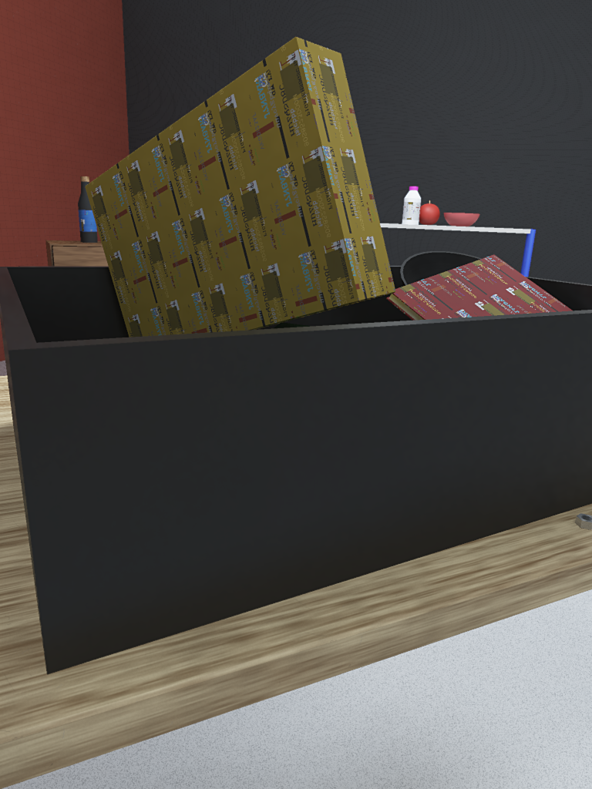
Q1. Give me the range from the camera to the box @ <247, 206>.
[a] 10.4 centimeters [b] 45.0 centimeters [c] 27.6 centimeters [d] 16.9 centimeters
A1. [b] 45.0 centimeters

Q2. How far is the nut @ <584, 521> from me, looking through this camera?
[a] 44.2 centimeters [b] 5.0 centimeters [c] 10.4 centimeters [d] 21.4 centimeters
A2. [a] 44.2 centimeters

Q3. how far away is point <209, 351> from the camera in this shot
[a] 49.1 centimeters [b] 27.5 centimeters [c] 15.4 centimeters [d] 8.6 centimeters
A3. [b] 27.5 centimeters

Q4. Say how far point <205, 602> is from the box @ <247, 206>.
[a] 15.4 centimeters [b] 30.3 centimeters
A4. [b] 30.3 centimeters

